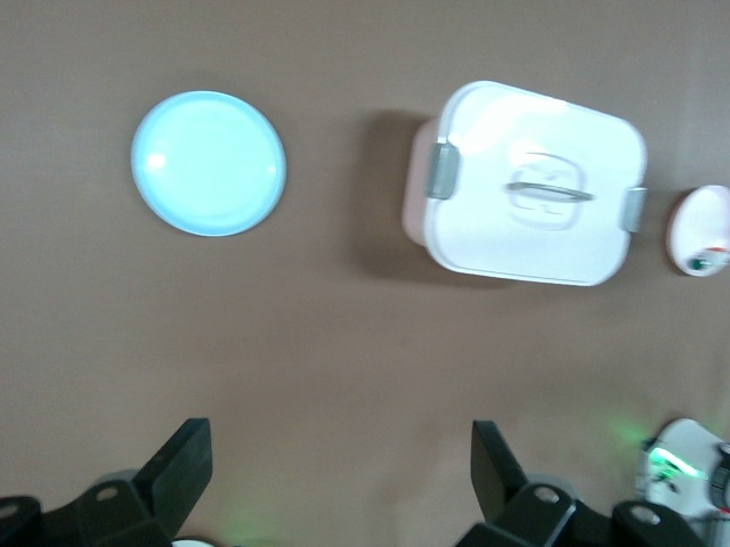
the surface at [480, 17] depth from viewpoint: 674 mm.
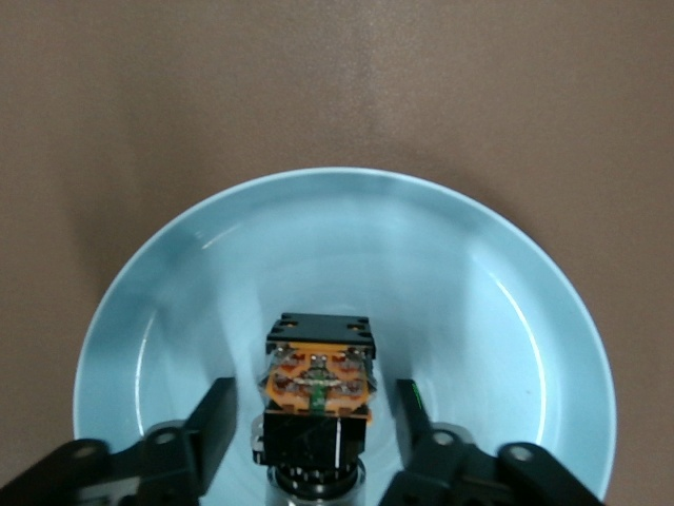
the surface at [255, 159] depth from viewpoint: 145 mm.
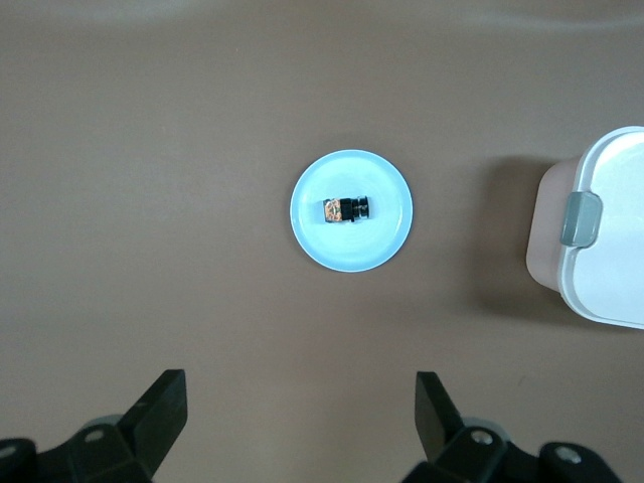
the surface at [620, 226] depth from viewpoint: 460 mm.
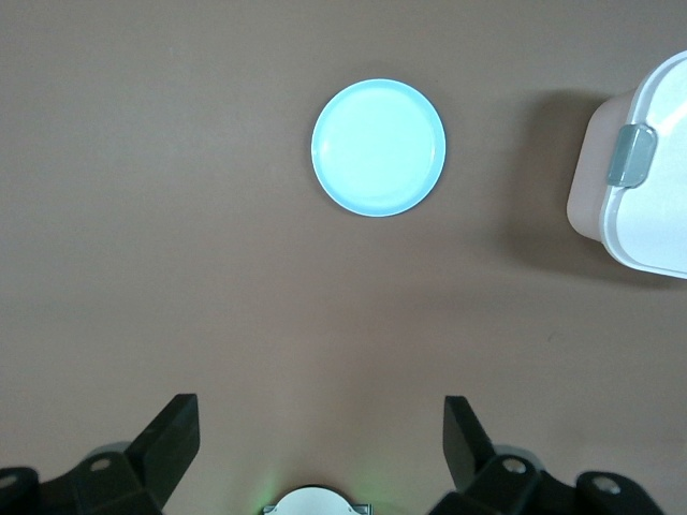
the surface at [273, 68] depth from viewpoint: 574 mm.
